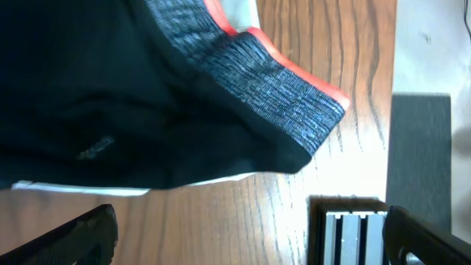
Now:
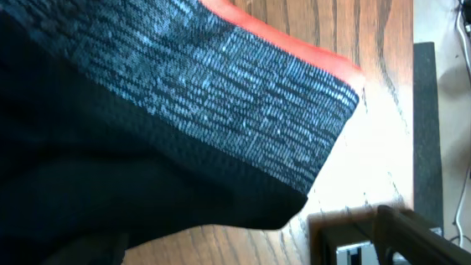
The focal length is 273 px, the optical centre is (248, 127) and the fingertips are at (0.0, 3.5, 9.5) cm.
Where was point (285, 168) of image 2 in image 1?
[302, 137]
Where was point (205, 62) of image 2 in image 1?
[269, 82]
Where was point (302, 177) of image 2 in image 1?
[310, 144]
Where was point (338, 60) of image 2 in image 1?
[335, 90]
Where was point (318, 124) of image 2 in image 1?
[320, 120]
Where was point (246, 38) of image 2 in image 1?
[289, 73]
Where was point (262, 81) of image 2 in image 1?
[295, 95]
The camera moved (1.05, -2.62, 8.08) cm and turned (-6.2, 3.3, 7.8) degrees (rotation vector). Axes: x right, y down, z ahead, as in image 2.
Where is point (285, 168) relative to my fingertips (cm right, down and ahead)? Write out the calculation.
In image 1: (302, 137)
Lens distortion: small
Without the rotation = (302, 137) rotated by (6.2, -3.3, -7.8) degrees = (285, 101)
Parallax in y = 101 - 168 = -67 px
Pixels from centre = 101 - 127 = -26 px
Depth = (focal length * move down - pixels from centre * move ahead) / parallax = (273 * (-2.62) - (-26) * 8.08) / (-67) = (-715.26 - (-210.08)) / (-67) = -505.18 / (-67) = 7.5 cm
Right of the camera = (x - centre x) * depth / focal length = (285 - 248) * 7.5 / 273 = 1.0 cm
Down from the camera = (y - centre y) * depth / focal length = (168 - 127) * 7.5 / 273 = 1.1 cm
From the fingertips = (right, down, depth) - fingertips = (1.0, 1.1, 7.5) - (0.0, 3.5, 9.5) = (1.0, -2.4, -2.0) cm
Would closing now pinch that exact spot? no
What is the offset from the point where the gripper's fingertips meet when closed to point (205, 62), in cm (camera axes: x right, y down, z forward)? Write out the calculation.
In image 1: (269, 82)
Lens distortion: small
Without the rotation = (269, 82) rotated by (6.2, -3.3, -7.8) degrees = (245, 50)
Parallax in x = 245 - 205 = 40 px
Pixels from centre = 245 - 248 = -3 px
Depth = (focal length * move right - pixels from centre * move ahead) / parallax = (273 * 1.05 - (-3) * 8.08) / 40 = (286.65 - (-24.24)) / 40 = 310.89 / 40 = 7.8 cm
Right of the camera = (x - centre x) * depth / focal length = (205 - 248) * 7.8 / 273 = -1.2 cm
Down from the camera = (y - centre y) * depth / focal length = (62 - 127) * 7.8 / 273 = -1.9 cm
From the fingertips = (right, down, depth) - fingertips = (-1.2, -1.9, 7.8) - (0.0, 3.5, 9.5) = (-1.2, -5.4, -1.7) cm
Would closing now pinch that exact spot? no
